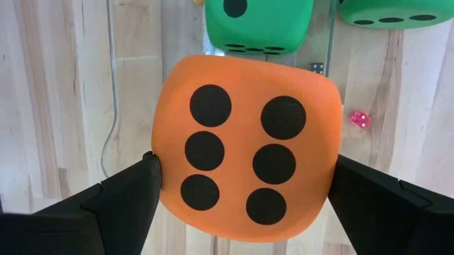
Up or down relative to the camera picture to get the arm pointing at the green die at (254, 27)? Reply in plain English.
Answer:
Aiming the end effector at the green die at (254, 27) requires, in the camera image, a move up.
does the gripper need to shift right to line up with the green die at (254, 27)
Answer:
yes
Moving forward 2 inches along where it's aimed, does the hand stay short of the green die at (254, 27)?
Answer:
yes
